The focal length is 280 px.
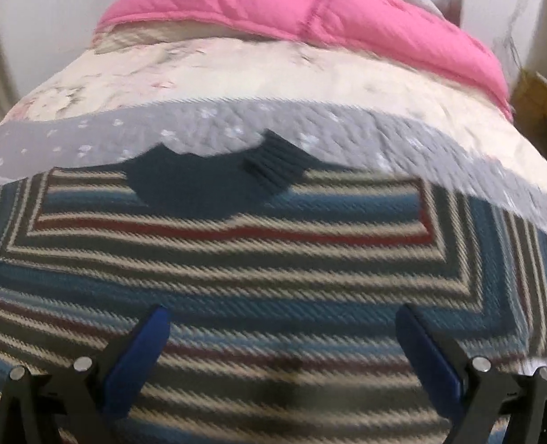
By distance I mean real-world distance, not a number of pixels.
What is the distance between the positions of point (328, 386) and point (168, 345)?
0.105 m

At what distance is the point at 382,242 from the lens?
0.208 metres

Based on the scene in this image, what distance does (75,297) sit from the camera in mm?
174

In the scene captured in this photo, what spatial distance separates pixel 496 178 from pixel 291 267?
31.3 cm

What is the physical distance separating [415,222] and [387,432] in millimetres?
170

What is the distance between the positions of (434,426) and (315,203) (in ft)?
0.649

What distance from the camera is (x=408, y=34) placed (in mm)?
538

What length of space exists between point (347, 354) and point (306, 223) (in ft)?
0.351

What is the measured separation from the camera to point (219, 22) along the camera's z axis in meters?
0.588

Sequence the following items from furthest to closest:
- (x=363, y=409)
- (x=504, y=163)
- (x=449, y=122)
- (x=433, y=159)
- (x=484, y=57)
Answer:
1. (x=484, y=57)
2. (x=449, y=122)
3. (x=504, y=163)
4. (x=433, y=159)
5. (x=363, y=409)

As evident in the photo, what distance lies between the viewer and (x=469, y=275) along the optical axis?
0.183 meters

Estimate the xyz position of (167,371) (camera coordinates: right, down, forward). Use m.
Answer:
(-0.068, 0.093, 0.147)

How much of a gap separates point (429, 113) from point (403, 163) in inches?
9.79

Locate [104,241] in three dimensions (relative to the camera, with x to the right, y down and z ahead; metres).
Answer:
(-0.149, 0.016, 0.210)

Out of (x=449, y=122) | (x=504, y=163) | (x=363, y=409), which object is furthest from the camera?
(x=449, y=122)

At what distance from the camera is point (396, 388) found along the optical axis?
138mm

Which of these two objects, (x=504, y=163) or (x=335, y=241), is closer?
(x=335, y=241)

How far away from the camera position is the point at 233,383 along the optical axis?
145mm

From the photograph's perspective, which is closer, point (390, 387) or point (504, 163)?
point (390, 387)

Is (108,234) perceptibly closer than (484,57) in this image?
Yes

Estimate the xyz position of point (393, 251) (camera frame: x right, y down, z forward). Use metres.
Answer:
(0.094, 0.023, 0.203)

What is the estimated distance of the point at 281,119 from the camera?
321 mm

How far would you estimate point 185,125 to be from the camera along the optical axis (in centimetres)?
32.2
